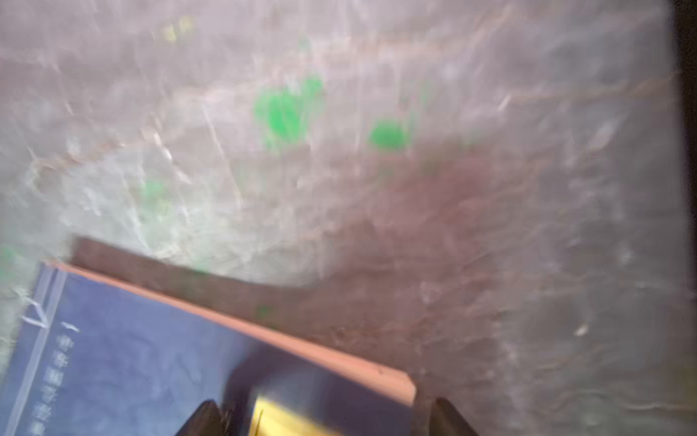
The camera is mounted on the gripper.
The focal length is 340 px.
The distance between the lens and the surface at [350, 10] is 13.3 cm.
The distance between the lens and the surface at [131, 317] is 10.5 cm.
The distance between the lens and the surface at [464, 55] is 12.7 cm.
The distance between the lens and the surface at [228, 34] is 13.5 cm.
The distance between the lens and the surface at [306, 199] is 12.0 cm.
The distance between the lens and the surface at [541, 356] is 10.7 cm.
